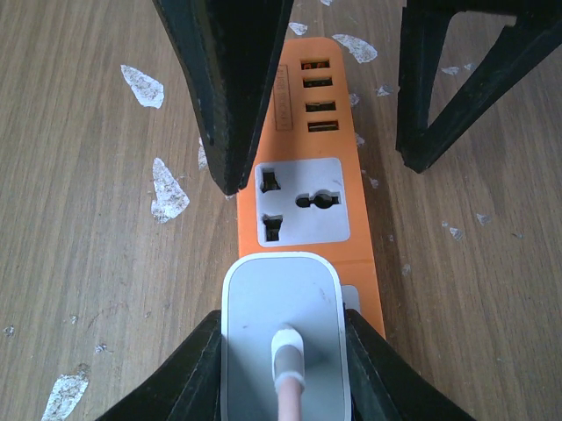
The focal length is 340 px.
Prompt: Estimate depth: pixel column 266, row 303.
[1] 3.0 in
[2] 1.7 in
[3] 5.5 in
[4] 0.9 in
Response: 1

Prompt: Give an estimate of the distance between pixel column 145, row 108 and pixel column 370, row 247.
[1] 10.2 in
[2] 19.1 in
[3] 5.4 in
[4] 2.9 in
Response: 3

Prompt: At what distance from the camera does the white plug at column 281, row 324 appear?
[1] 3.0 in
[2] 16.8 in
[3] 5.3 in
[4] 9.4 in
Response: 1

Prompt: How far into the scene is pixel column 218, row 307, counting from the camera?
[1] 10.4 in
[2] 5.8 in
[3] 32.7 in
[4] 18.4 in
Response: 2

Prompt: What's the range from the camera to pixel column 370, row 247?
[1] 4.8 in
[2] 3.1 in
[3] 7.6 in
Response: 1

